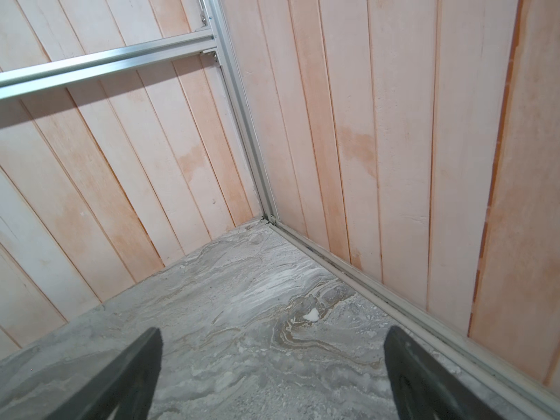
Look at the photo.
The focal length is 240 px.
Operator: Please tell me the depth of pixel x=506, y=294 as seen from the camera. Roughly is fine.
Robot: around 0.24m
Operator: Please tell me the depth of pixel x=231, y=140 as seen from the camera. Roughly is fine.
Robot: around 0.55m
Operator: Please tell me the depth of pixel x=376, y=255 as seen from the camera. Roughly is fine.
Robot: around 0.38m
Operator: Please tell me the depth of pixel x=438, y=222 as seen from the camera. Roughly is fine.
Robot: around 0.27m
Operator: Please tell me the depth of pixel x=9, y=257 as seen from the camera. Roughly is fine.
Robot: around 0.40m
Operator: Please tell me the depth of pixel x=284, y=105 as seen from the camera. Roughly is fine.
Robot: around 0.42m
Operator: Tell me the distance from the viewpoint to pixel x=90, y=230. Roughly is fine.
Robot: around 0.46m
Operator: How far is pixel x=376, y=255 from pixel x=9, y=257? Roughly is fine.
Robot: around 0.63m
